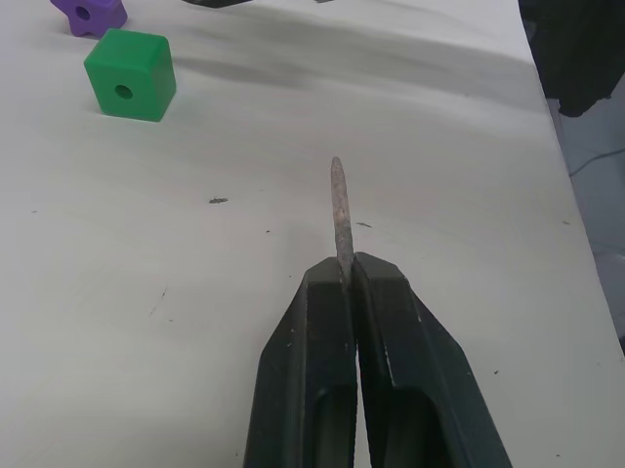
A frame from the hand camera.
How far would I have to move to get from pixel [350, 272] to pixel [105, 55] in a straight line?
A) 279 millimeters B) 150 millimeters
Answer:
B
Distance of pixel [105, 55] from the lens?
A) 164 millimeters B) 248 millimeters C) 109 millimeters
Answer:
A
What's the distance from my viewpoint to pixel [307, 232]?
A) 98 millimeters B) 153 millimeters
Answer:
B
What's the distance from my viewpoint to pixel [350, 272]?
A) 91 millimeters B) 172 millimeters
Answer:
A
